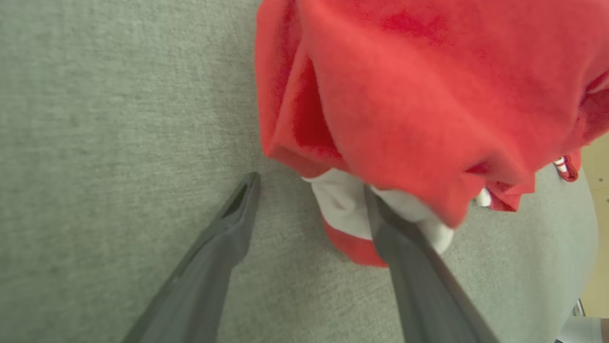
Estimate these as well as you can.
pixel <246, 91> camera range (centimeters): 10
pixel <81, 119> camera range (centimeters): 7
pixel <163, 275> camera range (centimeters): 8
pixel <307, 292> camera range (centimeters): 10
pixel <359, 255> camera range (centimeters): 10
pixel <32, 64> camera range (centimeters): 7
